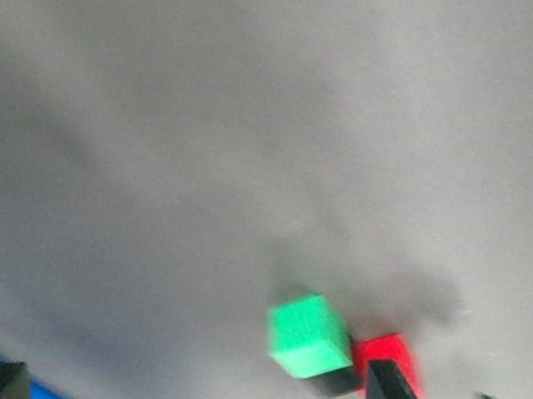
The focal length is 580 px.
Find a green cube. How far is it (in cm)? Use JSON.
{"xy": [309, 344], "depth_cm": 34.6}
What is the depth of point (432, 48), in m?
0.252
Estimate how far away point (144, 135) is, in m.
0.284
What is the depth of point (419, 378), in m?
0.448
